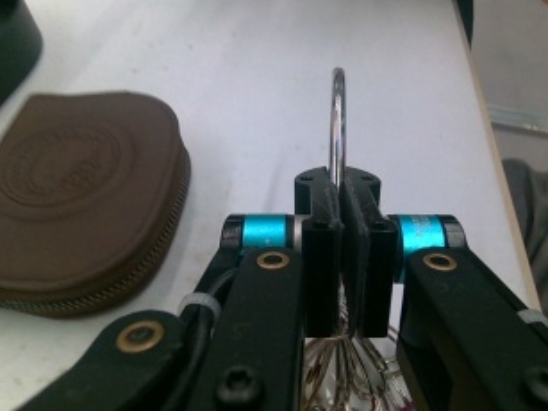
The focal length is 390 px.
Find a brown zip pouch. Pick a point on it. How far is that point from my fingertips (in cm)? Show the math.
Where the fingertips would meet: at (333, 222), depth ≈ 11.4 cm
Brown zip pouch: at (49, 247), depth ≈ 14.1 cm
Forward = object depth − fingertip depth = 14.1 − 11.4 = 2.7 cm
Right of the fingertips ≈ -10.2 cm
Down from the fingertips ≈ 1.1 cm
Distance = √(forward² + right² + down²) = √(2.7² + (-10.2)² + 1.1²) = 10.6 cm
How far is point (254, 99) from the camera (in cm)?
23.9
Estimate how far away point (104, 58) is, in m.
0.254
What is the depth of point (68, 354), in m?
0.146
